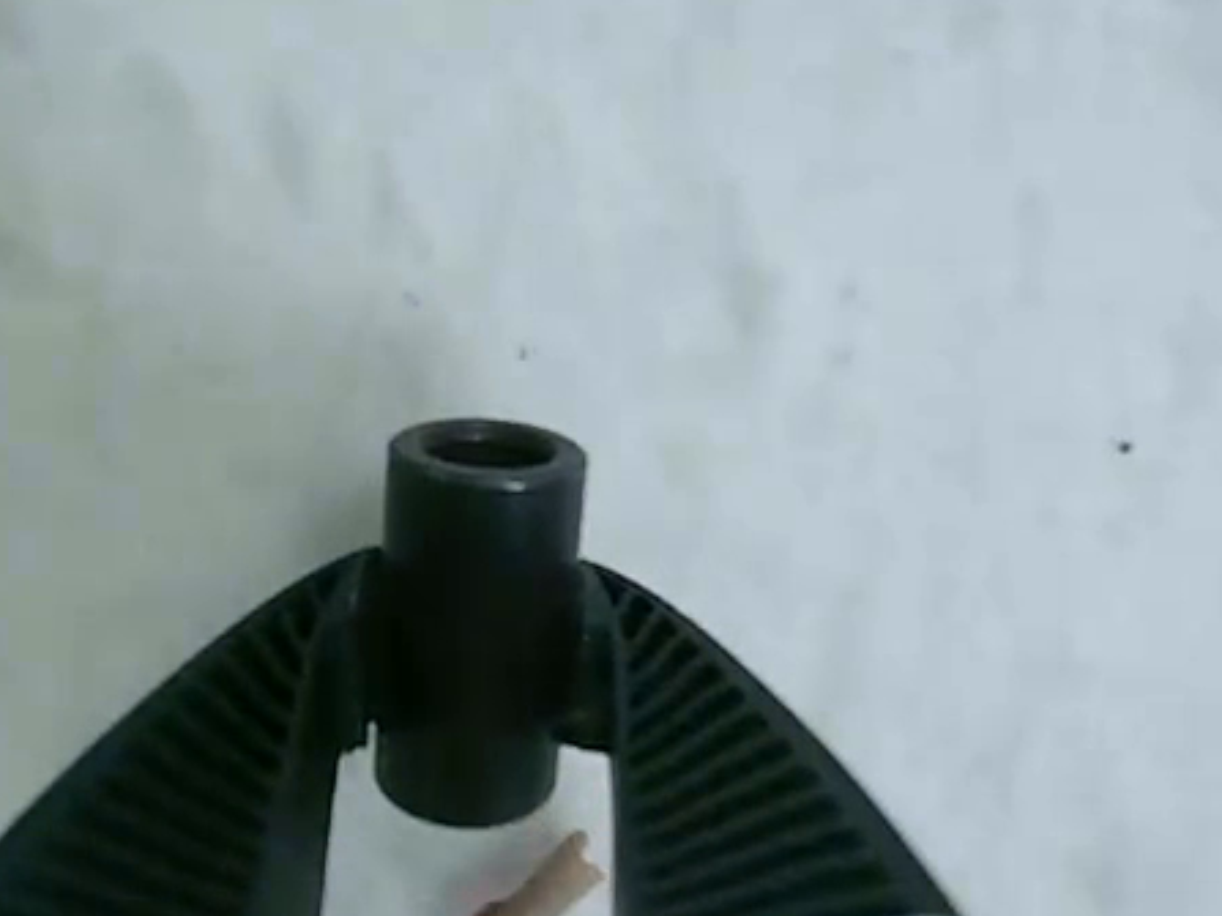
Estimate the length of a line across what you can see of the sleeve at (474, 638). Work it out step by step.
Physical span ~ 4.0 cm
Opposite edges: (456, 824), (497, 421)
Span in the image = sqrt((497 - 456)**2 + (824 - 421)**2) = 405 px
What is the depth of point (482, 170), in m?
0.132
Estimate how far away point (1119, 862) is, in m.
0.144
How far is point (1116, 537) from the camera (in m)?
0.138
